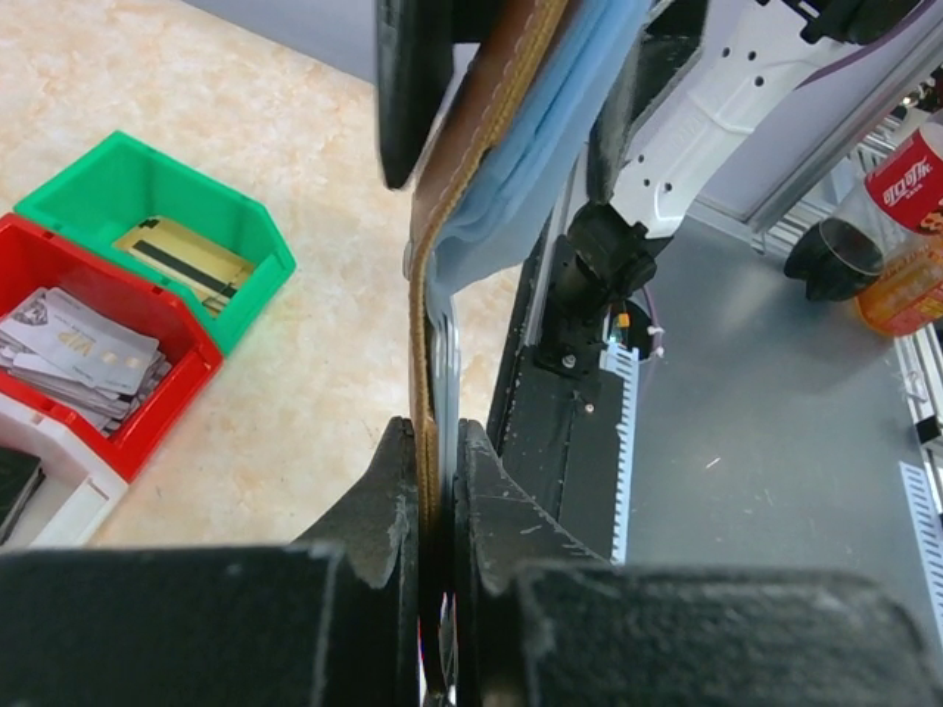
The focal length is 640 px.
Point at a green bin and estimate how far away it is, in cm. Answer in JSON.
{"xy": [124, 184], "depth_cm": 55.6}
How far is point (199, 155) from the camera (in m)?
0.659
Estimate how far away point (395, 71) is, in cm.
13.8
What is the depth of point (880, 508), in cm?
68.1
